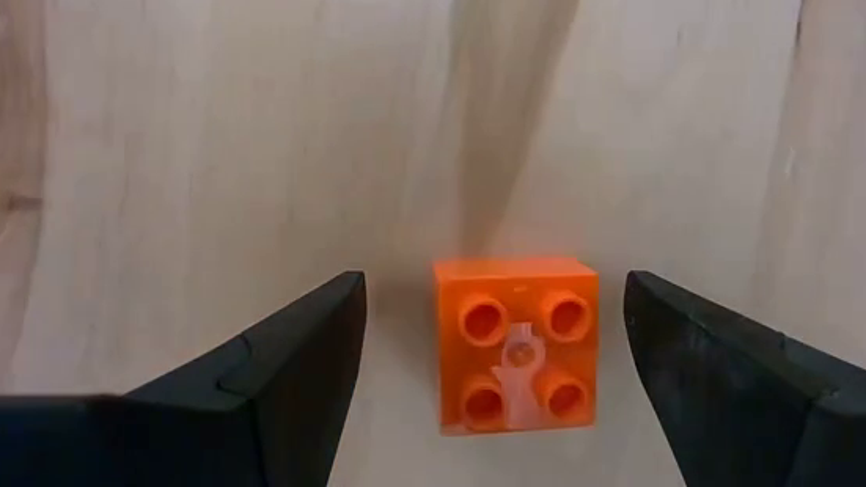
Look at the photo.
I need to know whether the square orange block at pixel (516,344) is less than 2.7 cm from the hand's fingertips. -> Yes.
